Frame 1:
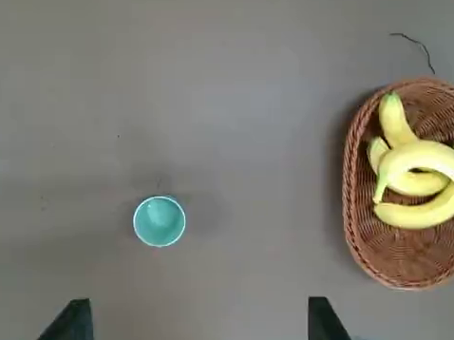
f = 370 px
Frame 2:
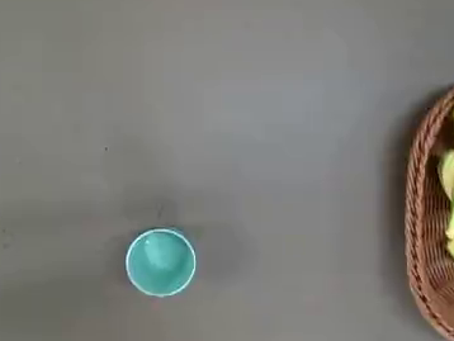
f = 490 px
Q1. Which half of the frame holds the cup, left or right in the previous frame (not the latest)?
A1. left

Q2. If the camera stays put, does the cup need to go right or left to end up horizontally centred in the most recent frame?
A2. right

